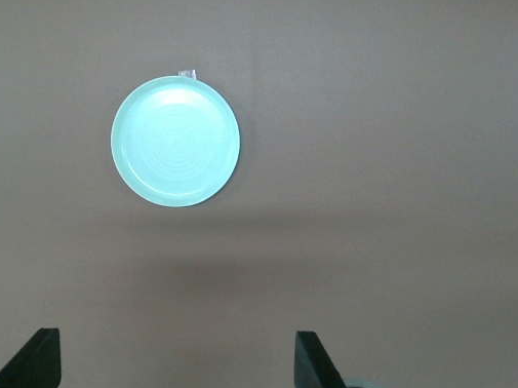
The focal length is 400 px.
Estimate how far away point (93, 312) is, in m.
0.64
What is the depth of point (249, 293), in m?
0.61
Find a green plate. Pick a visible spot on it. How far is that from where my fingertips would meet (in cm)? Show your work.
Where the fingertips would meet: at (179, 339), depth ≈ 16.4 cm
Green plate: at (175, 143), depth ≈ 58.2 cm
Forward = object depth − fingertip depth = 58.2 − 16.4 = 41.8 cm
Right of the fingertips ≈ -3.1 cm
Down from the fingertips ≈ -12.9 cm
Distance = √(forward² + right² + down²) = √(41.8² + (-3.1)² + (-12.9)²) = 43.9 cm
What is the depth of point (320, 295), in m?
0.60
